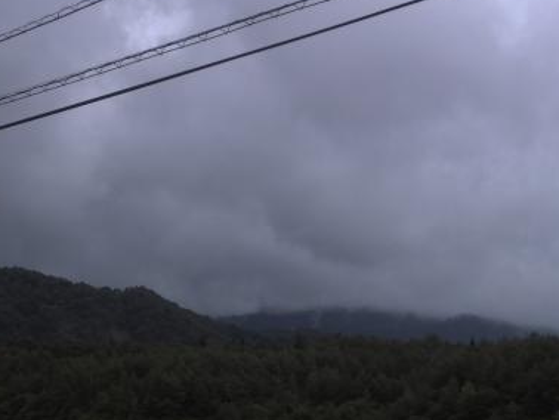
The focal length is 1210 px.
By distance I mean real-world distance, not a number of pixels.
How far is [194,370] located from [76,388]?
554 centimetres

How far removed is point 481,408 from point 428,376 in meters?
5.53

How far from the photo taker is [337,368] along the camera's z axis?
187ft

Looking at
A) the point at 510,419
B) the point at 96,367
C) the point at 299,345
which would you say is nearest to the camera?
the point at 510,419

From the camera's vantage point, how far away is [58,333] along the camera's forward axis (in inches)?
3113

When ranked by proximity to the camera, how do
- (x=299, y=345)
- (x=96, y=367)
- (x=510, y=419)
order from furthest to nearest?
1. (x=299, y=345)
2. (x=96, y=367)
3. (x=510, y=419)

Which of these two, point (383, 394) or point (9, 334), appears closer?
point (383, 394)

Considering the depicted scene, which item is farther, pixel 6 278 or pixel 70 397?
pixel 6 278

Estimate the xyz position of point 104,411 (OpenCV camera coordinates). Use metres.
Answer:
(-7.92, 9.12, 54.54)

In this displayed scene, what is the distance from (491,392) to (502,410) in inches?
31.5

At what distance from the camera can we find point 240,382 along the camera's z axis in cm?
5404

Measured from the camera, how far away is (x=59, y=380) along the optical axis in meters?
53.2

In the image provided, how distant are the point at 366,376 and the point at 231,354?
9.36 m

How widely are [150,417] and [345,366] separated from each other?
1063cm

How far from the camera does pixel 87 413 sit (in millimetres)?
54391

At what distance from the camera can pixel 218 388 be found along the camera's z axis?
5301 centimetres

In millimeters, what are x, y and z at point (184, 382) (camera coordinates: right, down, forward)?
(-4161, 7510, 52683)

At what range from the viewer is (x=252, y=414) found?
169 ft

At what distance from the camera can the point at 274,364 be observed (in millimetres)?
57423

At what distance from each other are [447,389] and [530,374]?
351 cm

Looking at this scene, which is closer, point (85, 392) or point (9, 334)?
point (85, 392)

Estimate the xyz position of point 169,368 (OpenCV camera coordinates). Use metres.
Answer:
(-5.10, 7.35, 55.84)

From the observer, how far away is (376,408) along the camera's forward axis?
51.6 metres
